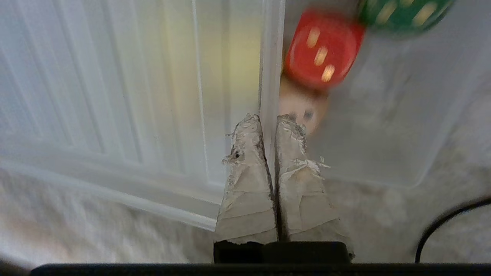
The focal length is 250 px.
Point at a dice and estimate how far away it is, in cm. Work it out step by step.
Pixel: (328, 36)
Edges: (293, 39), (353, 62)
Apparent span = sqrt((353 - 293)^2 + (62 - 39)^2) = 64 px
Physical span ≈ 4.7 cm
Distance = focal length * physical span / apparent span = 250 * 4.7 / 64 = 18.4 cm
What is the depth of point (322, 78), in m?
0.191
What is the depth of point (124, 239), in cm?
60.1
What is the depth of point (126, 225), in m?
0.556
